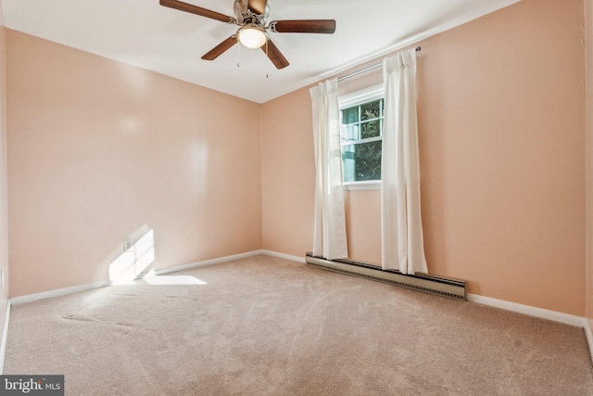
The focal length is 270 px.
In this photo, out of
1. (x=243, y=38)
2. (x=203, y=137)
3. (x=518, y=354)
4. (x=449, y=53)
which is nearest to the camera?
(x=518, y=354)

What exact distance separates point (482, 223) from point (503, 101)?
1.02 m

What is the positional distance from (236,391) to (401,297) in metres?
1.73

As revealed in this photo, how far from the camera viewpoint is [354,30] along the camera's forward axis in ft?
8.38

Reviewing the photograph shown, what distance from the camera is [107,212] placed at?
2.95 meters

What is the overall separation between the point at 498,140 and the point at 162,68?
11.9ft

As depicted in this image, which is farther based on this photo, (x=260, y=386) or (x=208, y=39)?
(x=208, y=39)

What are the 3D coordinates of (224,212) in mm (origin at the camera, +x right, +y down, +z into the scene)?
(-1086, 224, 4039)

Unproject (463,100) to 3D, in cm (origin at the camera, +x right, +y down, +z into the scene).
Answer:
(150, -87, 240)

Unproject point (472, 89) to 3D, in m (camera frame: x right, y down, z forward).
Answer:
(1.55, -0.96, 2.36)

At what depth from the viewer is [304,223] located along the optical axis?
3855mm

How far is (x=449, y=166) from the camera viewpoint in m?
2.49

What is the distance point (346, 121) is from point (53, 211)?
3314 mm

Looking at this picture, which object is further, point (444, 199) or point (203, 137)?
point (203, 137)

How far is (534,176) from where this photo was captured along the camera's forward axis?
207 cm

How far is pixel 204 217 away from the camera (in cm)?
380

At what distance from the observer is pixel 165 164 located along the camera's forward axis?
3430mm

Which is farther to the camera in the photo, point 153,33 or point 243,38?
point 153,33

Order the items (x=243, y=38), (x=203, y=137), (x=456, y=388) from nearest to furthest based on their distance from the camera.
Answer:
(x=456, y=388), (x=243, y=38), (x=203, y=137)

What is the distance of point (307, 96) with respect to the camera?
12.3 feet

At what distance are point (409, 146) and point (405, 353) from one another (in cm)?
180

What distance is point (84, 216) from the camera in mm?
2799

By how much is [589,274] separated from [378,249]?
163 cm
